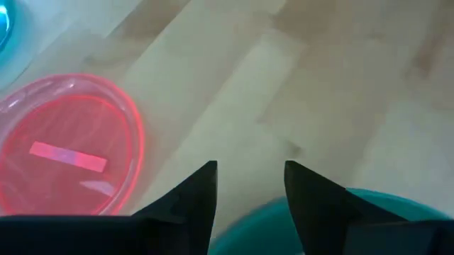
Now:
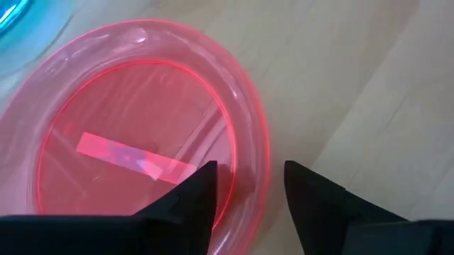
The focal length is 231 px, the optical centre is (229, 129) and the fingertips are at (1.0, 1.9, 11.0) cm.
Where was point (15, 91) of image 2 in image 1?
out of view
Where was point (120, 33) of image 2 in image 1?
[59, 81]
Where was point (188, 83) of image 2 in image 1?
[103, 109]
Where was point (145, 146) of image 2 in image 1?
[76, 148]
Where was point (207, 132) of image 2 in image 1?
[115, 141]
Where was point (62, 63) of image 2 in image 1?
[21, 98]
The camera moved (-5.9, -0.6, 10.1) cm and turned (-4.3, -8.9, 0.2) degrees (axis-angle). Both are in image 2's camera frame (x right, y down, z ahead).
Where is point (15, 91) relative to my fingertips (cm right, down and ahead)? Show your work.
Match in image 1: out of view, so can't triangulate
Estimated depth ≈ 15.6 cm
Right of the camera ≈ -14.6 cm
Down from the camera ≈ -2.6 cm
From the fingertips = (right, down, depth) - fingertips = (-14.6, -2.6, 15.6) - (1.0, 1.9, 11.0) = (-15.6, -4.5, 4.6) cm
Is that point where the fingertips would close? no
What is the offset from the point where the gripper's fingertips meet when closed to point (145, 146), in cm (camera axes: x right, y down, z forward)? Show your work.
Match in image 1: (76, 148)
Lens distortion: small, but there's too little parallax to triangulate reliably
Estimated depth ≈ 13.1 cm
Right of the camera = (x - centre x) · depth / focal length = (145 - 229) · 13.1 / 231 = -4.8 cm
Down from the camera = (y - centre y) · depth / focal length = (146 - 129) · 13.1 / 231 = 1.0 cm
From the fingertips = (right, down, depth) - fingertips = (-4.8, 1.0, 13.1) - (1.0, 1.9, 11.0) = (-5.8, -0.9, 2.1) cm
Is that point where the fingertips would close? no
